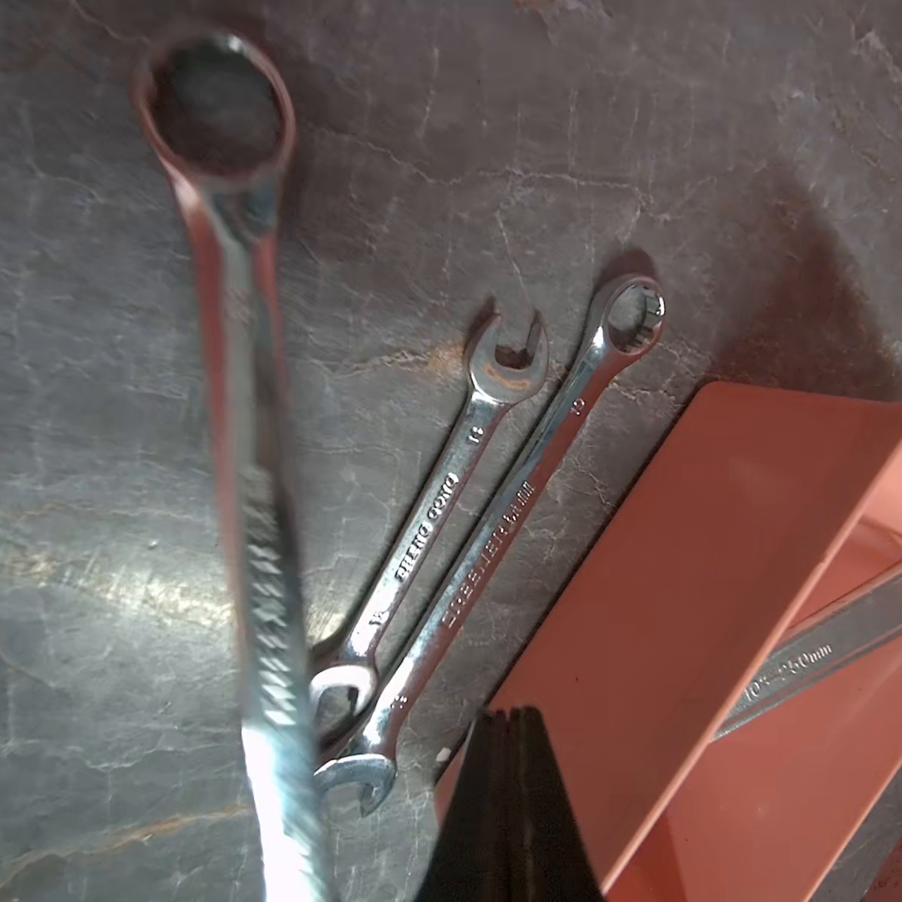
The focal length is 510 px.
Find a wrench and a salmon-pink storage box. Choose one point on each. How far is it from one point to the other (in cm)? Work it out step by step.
Wrench: at (344, 659), depth: about 18.1 cm
Salmon-pink storage box: at (791, 490), depth: about 16.4 cm
Offset across the image: about 16.1 cm
Depth offset = 18.1 - 16.4 = 1.7 cm
Total distance = sqrt(offset across the image^2 + depth offset^2) = sqrt(16.1^2 + 1.7^2) = 16.2 cm
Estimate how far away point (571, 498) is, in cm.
21.0
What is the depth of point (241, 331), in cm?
13.4
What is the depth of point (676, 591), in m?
0.176
